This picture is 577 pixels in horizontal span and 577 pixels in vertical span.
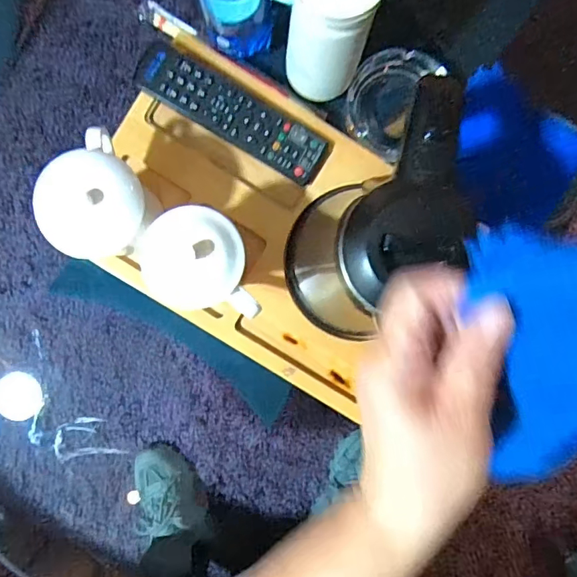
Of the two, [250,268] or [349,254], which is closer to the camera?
[349,254]

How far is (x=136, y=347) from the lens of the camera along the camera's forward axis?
3.064 feet

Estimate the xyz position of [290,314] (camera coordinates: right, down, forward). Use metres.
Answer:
(0.002, 0.026, 0.489)

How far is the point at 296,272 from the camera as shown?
0.48m

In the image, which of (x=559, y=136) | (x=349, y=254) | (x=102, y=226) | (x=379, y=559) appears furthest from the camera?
(x=559, y=136)

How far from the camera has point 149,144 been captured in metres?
0.48

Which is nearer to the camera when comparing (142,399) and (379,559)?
(379,559)

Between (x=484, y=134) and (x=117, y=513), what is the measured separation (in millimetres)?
898

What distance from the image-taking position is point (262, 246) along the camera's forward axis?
1.594ft

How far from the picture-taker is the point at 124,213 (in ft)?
1.23

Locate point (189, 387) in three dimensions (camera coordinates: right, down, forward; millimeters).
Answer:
(-190, 192, 932)

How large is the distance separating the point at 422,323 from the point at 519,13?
488 mm

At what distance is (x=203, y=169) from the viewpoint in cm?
48.5

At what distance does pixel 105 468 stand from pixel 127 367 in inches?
7.87

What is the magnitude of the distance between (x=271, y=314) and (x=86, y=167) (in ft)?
0.71

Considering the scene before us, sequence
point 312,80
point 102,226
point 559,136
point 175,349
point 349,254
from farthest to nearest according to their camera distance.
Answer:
1. point 175,349
2. point 559,136
3. point 312,80
4. point 102,226
5. point 349,254

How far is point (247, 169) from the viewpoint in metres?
0.48

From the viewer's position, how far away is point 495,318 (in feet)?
0.62

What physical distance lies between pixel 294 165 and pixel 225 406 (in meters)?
0.59

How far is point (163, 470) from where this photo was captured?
0.89 m

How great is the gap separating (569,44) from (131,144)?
0.47 meters

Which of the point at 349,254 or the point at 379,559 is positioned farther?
the point at 349,254

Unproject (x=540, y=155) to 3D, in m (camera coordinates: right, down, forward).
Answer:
(0.263, -0.139, 0.504)
